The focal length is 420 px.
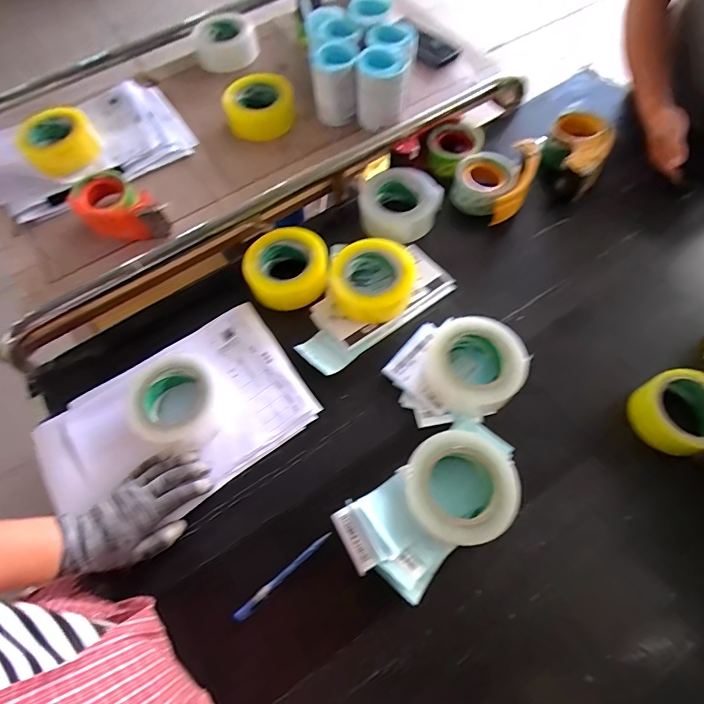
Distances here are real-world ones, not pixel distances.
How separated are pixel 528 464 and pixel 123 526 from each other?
0.487 metres

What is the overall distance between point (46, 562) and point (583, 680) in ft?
1.858

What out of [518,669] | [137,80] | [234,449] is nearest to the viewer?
[518,669]

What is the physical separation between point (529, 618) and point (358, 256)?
1.650 feet

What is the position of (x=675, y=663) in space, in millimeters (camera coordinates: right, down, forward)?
(333, 321, 430)

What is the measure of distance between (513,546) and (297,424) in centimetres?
30.2

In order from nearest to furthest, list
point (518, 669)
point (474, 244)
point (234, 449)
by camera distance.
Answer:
1. point (518, 669)
2. point (234, 449)
3. point (474, 244)

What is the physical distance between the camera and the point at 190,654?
45.0 cm

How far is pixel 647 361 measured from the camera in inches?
24.18

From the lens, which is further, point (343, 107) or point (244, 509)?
point (343, 107)

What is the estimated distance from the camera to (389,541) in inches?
18.72

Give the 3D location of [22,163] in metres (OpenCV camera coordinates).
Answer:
(-0.601, -0.344, 0.760)

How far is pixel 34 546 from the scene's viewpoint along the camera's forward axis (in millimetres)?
423

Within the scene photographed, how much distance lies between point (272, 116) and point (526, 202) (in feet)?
1.606

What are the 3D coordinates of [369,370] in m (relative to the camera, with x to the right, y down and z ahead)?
(0.025, 0.026, 0.590)

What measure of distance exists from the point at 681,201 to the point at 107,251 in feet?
3.134

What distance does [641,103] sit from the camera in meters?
0.732

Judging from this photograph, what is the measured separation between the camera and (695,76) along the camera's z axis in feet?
2.388

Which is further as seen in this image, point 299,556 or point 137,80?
point 137,80

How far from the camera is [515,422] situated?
1.788ft

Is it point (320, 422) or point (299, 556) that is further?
point (320, 422)

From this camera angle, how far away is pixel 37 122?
0.703m

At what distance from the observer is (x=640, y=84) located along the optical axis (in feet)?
2.413
